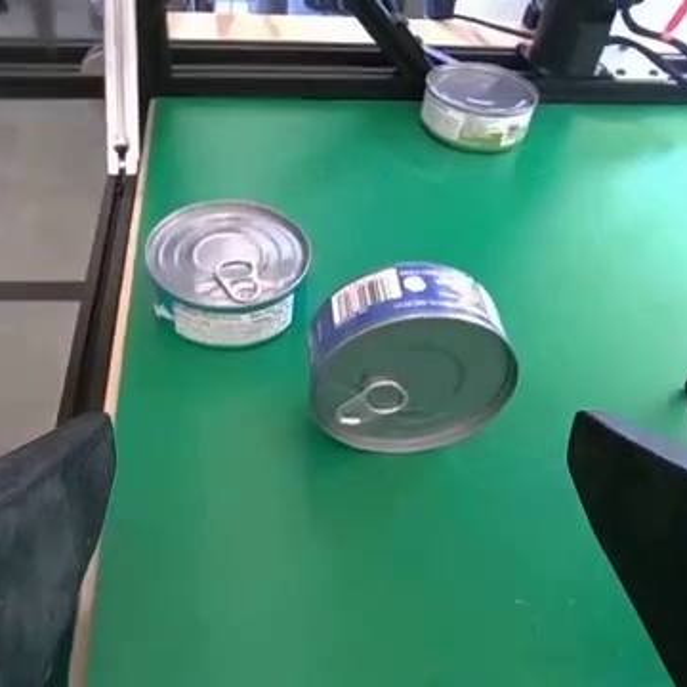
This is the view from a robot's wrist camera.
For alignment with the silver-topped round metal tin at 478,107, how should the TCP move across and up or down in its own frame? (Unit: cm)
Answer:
right: 12.2cm; up: 6.0cm
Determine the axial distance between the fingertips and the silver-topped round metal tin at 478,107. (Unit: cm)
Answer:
about 40.1cm
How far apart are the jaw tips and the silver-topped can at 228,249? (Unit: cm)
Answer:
about 23.3cm
